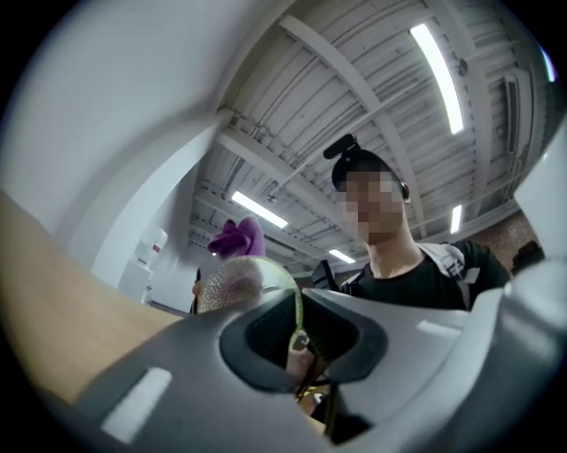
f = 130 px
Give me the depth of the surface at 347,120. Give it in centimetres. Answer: about 135.8 cm
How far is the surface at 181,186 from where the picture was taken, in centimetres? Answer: about 174.0 cm
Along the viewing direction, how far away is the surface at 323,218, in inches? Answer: about 119.7 in
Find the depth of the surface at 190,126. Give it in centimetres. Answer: about 91.7 cm
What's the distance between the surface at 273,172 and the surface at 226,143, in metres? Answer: about 0.763 m
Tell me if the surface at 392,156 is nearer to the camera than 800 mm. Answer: no
